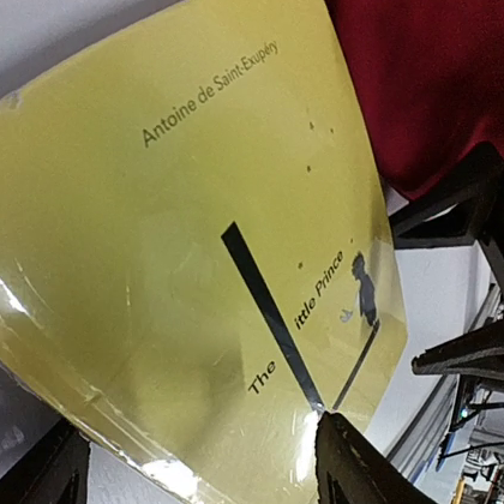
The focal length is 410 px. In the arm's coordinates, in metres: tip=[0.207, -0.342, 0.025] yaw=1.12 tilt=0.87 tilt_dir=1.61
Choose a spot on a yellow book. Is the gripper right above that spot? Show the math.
Yellow book: pixel (155, 229)
Where the gripper would land: (195, 424)
Offset right in the image ≈ -0.010 m
Offset up in the image ≈ 0.051 m
Image right, in the arm's axes = (cos(yaw), sin(yaw)) = (cos(1.12), sin(1.12)) = (0.436, 0.900)
Image up, in the arm's axes = (-sin(yaw), cos(yaw)) = (-0.900, 0.436)
Move = offset right × image right + offset up × image up = -0.010 × (0.436, 0.900) + 0.051 × (-0.900, 0.436) = (-0.050, 0.013) m
New position = tip + move = (0.207, -0.342) + (-0.050, 0.013) = (0.157, -0.329) m
Length of the move = √((-0.050)² + 0.013²) = 0.052 m
Lined up (within 0.02 m)? 0.052 ≥ 0.02, so no
